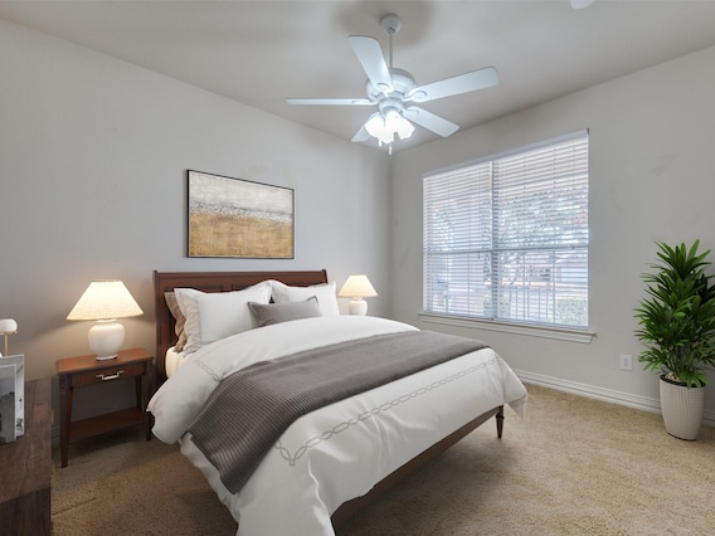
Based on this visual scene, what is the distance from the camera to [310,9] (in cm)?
224

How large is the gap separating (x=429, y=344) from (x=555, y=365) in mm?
1840

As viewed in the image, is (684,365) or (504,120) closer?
(684,365)

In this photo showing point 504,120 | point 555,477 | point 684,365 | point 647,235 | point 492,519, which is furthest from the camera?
point 504,120

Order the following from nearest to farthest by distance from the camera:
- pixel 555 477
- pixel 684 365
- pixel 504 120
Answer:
pixel 555 477 → pixel 684 365 → pixel 504 120

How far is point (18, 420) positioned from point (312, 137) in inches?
139

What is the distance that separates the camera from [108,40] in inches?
103

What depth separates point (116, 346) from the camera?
2.53 m

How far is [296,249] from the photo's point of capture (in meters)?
3.93

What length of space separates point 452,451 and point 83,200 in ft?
10.4

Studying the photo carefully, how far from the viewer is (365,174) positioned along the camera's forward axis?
4.66 m

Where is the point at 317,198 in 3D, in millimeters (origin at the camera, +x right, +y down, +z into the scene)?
(-448, -808, 4147)

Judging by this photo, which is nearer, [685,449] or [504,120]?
[685,449]

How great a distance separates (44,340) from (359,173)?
3.44 metres

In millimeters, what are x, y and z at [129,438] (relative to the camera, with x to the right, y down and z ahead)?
(-1634, 1225, 2634)

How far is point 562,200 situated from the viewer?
10.9ft

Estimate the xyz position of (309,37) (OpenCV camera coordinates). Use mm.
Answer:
(-331, -1608, 2500)

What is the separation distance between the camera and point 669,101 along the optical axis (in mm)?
2738

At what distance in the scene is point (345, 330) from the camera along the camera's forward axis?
2.55m

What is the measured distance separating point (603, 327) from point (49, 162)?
453 centimetres

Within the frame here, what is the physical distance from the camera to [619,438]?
2.43 meters

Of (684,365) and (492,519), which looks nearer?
(492,519)

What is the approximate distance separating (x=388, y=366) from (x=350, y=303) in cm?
217
